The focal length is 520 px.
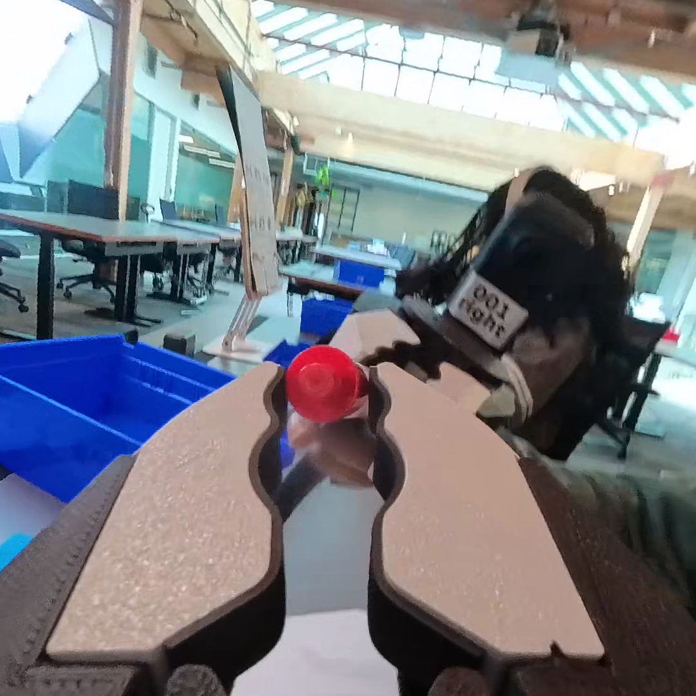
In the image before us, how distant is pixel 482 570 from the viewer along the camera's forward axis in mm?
71

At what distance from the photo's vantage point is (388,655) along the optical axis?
0.072m

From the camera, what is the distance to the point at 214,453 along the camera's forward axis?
0.305 feet

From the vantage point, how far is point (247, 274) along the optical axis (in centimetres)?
110.3

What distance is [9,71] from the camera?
604 mm

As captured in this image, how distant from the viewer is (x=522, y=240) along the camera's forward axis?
27.7 cm

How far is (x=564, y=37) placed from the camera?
14.917 ft

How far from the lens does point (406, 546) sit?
75 mm
